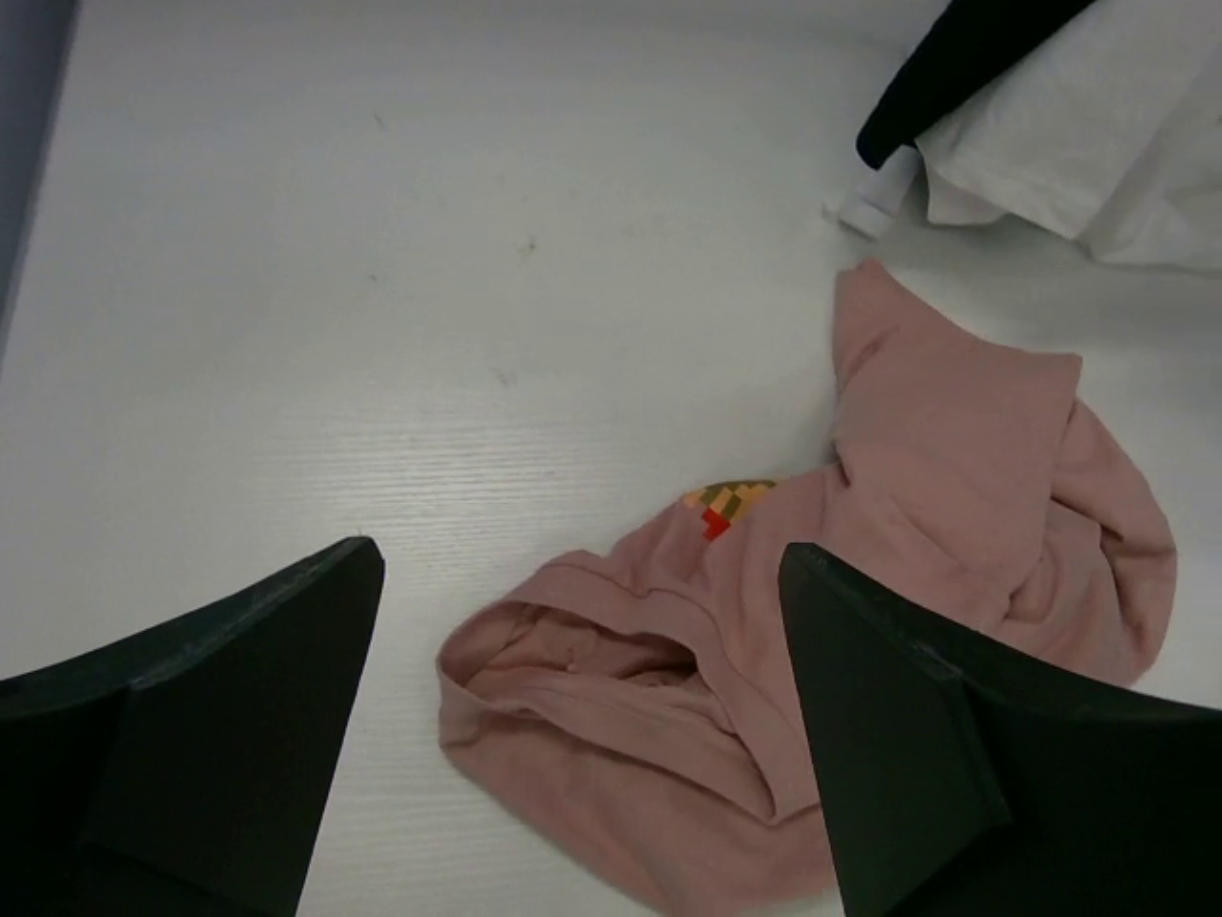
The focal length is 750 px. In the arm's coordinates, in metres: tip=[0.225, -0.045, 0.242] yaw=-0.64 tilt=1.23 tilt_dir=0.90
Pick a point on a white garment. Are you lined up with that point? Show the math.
White garment: at (1093, 142)
Spot straight below the gripper: (548, 662)
Error right in the image ≈ 0.249 m
Error up in the image ≈ 0.234 m
Image right, in the arm's axes = (cos(yaw), sin(yaw)) = (cos(-0.64), sin(-0.64)) = (0.802, -0.597)
Image up, in the arm's axes = (-sin(yaw), cos(yaw)) = (0.597, 0.802)
Move = error right * image right + error up * image up = 0.249 * (0.802, -0.597) + 0.234 * (0.597, 0.802) = (0.339, 0.039) m
New position = tip + move = (0.225, -0.045) + (0.339, 0.039) = (0.564, -0.006) m
Length of the move = sqrt(0.339^2 + 0.039^2) = 0.341 m
Lined up (within 0.02 m)? 0.341 >= 0.02, so no
